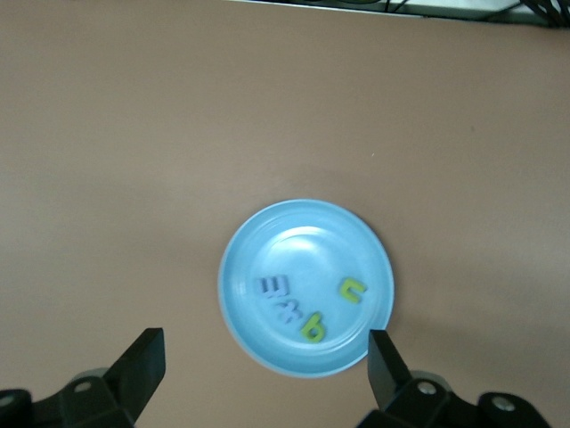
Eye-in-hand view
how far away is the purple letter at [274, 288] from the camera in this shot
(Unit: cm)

41.4 cm.

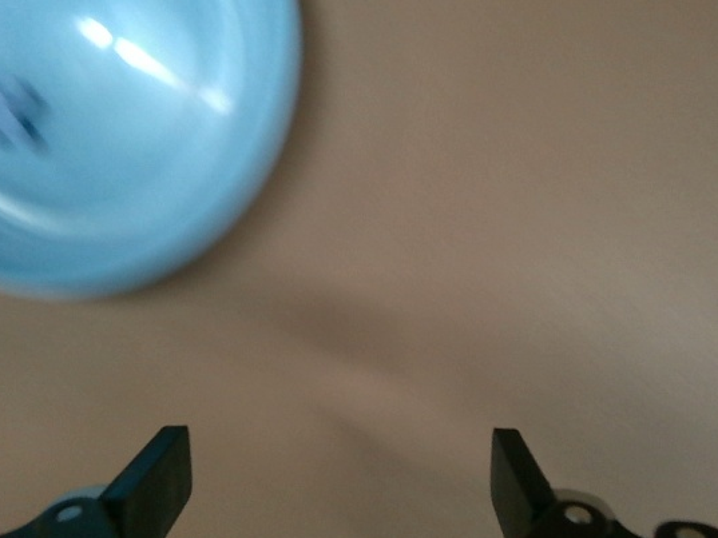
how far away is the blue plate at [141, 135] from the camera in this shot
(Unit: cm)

22.0 cm.

